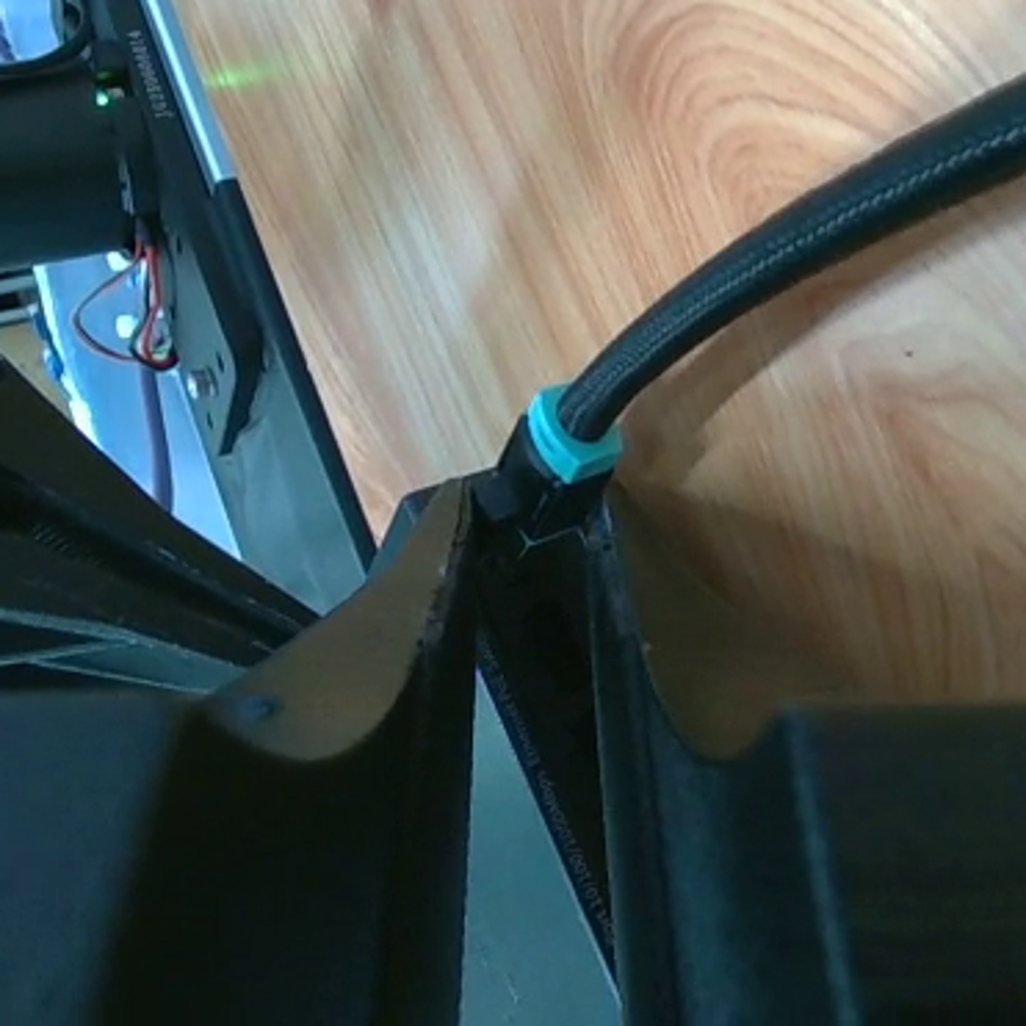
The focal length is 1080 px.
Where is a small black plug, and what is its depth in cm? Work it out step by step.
Position in the image: (557, 452)
Edge pixels: (506, 441), (600, 499)
Apparent size = √((600 − 506)² + (499 − 441)²) = 110 px
Actual size ≈ 1.4 cm
Depth = focal length × actual size / apparent size = 1080 × 1.4 / 110 = 13.7 cm
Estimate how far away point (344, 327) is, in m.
0.239
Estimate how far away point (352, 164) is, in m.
0.212
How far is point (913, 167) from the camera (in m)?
0.079
